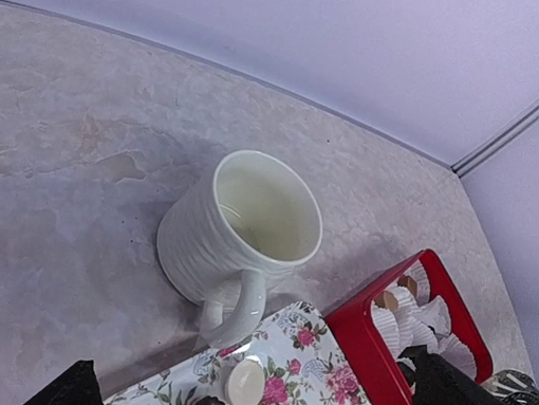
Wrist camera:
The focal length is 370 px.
From the jaws, the floral tray at (x=311, y=380) is off to the right as seen in the photo.
Side of the white mug the gripper is on (as seen in the image): left
Along the image's vertical axis, the white mug is displaced from the floral tray at (x=311, y=380) in this direction: up.
